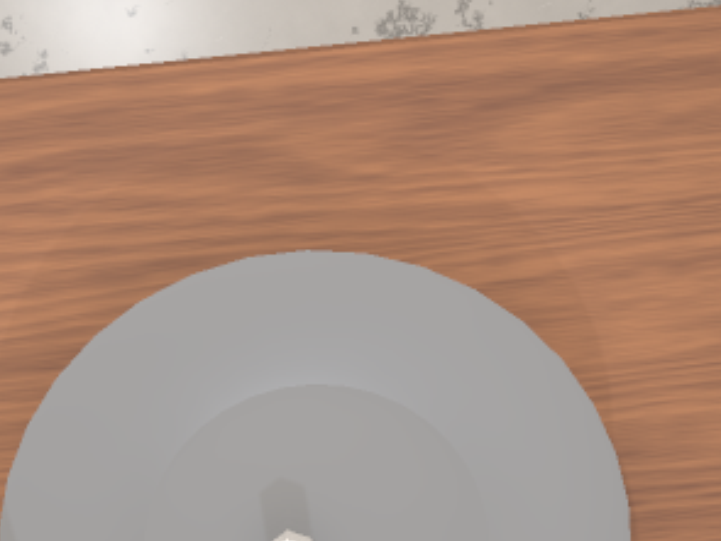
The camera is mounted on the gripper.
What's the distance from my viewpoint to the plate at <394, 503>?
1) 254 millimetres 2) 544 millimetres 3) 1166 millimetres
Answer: 1
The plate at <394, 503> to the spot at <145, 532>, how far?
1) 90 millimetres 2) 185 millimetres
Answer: 1
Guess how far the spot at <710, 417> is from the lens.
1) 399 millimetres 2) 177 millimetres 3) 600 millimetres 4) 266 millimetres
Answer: 4
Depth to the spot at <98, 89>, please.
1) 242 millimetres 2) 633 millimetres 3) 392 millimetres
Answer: 1
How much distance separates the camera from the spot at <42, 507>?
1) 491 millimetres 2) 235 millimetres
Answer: 2
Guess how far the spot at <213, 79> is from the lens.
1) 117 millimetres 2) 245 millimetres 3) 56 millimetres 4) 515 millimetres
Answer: 2
